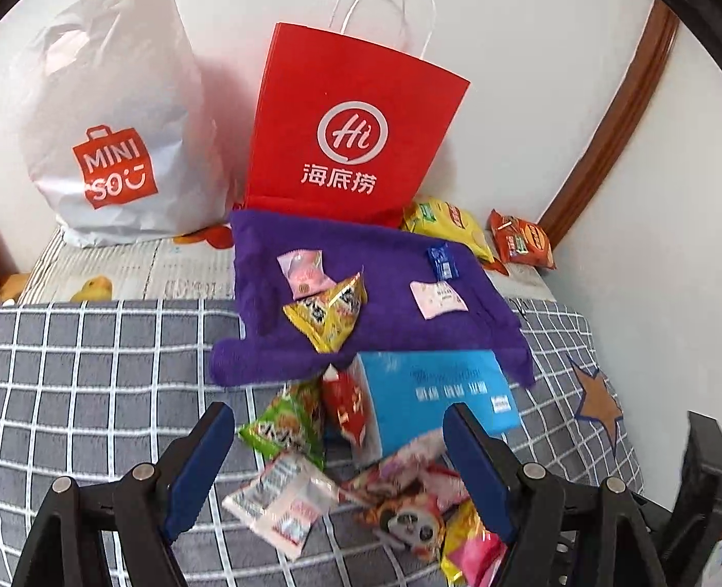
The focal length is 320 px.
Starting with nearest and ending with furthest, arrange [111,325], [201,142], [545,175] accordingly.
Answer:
[111,325] < [201,142] < [545,175]

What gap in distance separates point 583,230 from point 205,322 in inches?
31.52

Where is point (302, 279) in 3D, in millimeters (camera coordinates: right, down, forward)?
(-62, -15, 338)

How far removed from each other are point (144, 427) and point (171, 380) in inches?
1.90

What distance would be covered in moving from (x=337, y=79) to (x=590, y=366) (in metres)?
0.606

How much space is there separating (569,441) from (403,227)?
15.93 inches

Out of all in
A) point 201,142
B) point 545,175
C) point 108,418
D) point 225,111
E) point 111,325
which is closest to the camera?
point 108,418

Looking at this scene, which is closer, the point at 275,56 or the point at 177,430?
the point at 177,430

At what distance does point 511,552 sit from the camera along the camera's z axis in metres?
0.042

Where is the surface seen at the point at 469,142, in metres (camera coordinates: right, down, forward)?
(0.200, -0.279, 0.511)

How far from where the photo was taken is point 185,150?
0.265 meters

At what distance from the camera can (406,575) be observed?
17.4 cm

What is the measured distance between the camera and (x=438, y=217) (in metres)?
0.510

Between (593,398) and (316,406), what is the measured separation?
0.472 metres

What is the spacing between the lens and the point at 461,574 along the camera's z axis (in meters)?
0.166

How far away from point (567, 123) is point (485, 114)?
0.228 meters

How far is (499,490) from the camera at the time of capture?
64 mm

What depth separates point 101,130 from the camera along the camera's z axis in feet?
0.653

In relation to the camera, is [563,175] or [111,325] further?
[563,175]

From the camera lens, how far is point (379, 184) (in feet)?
1.330

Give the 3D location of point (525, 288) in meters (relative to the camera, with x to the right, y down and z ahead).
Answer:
(0.317, -0.016, 0.555)

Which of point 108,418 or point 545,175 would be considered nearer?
point 108,418

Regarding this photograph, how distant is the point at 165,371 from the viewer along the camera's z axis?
0.231m
